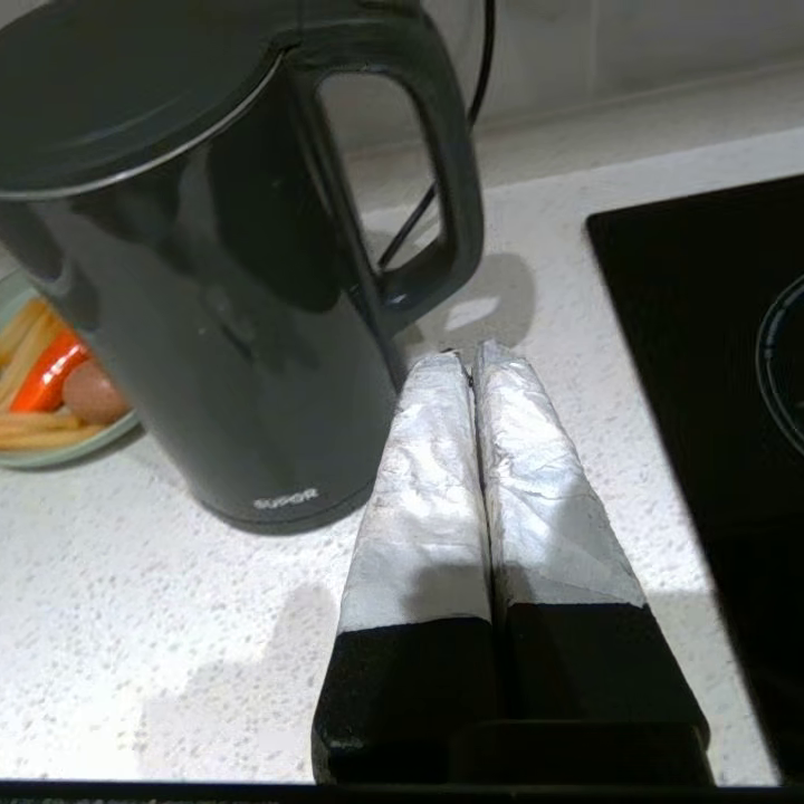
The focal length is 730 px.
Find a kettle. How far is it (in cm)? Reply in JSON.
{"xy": [126, 137], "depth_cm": 22.2}
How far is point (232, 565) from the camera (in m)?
0.401
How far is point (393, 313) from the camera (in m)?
0.354
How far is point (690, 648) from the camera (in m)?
0.338
